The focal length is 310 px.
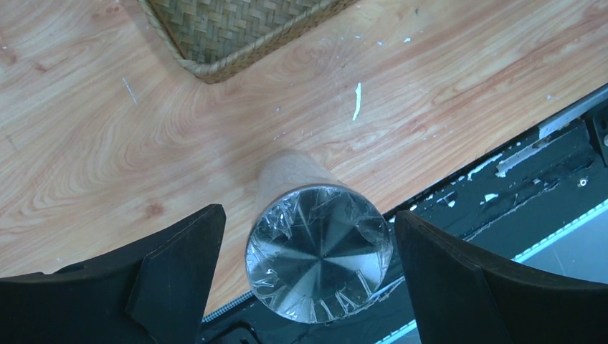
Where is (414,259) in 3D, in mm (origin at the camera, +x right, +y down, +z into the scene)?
(41, 33, 122)

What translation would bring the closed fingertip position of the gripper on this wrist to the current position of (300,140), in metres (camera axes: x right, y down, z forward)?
(-0.008, -0.050, 0.134)

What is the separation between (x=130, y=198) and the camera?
271 mm

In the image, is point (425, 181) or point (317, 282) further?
point (425, 181)

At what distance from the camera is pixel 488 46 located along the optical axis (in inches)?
11.51

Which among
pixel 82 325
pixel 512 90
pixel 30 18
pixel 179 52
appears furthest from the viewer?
pixel 512 90

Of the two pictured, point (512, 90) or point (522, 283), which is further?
point (512, 90)

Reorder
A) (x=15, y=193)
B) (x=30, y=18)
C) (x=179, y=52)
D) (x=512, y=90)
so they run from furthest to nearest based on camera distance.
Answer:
(x=512, y=90)
(x=15, y=193)
(x=30, y=18)
(x=179, y=52)

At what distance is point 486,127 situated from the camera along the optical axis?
0.31 meters

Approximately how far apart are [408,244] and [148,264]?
96mm

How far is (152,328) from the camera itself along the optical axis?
84mm

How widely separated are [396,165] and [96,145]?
26.9cm

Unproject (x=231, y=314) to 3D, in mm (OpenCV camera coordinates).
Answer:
(-78, 139, 308)

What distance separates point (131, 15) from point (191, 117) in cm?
9.0

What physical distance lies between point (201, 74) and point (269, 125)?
0.275 ft

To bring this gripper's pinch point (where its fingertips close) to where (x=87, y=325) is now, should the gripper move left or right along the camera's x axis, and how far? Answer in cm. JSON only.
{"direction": "left", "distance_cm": 4.3}

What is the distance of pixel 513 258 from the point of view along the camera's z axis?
0.34 meters

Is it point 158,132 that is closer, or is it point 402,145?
point 158,132

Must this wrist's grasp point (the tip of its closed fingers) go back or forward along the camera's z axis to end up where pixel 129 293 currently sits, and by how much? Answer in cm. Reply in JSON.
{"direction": "back", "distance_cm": 7.6}

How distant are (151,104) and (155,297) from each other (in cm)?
21.6

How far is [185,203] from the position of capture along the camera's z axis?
27.9 centimetres

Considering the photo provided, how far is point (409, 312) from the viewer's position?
0.33 m

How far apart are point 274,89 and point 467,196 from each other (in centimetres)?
22.4

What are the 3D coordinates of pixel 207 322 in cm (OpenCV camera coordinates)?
(-10.2, 14.7, 30.7)

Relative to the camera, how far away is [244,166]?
0.921 ft

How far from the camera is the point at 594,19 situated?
11.91 inches

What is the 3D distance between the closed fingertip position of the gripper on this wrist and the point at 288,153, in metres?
0.14
